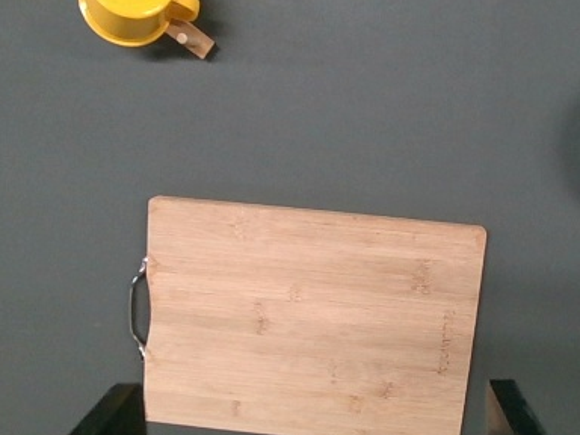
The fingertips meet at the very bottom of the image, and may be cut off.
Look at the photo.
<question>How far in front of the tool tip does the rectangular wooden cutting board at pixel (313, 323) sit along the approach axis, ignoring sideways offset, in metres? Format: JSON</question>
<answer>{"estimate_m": 0.415}</answer>
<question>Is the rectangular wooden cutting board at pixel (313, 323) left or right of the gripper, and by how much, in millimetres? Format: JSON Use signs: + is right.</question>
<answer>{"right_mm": -32}</answer>
